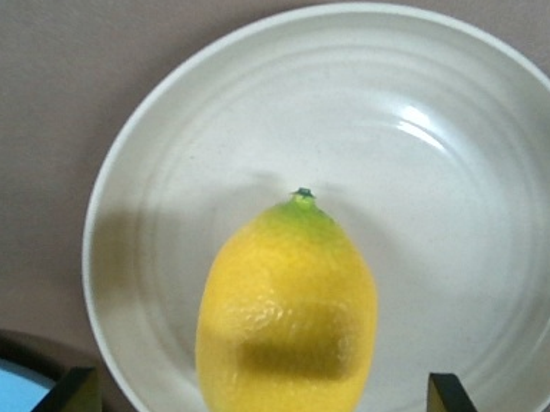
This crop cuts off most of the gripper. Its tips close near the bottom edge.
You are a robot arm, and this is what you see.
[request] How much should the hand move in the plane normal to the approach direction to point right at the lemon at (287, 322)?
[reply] 0.3 in right, then 0.8 in up
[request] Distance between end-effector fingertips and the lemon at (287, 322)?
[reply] 0.9 in
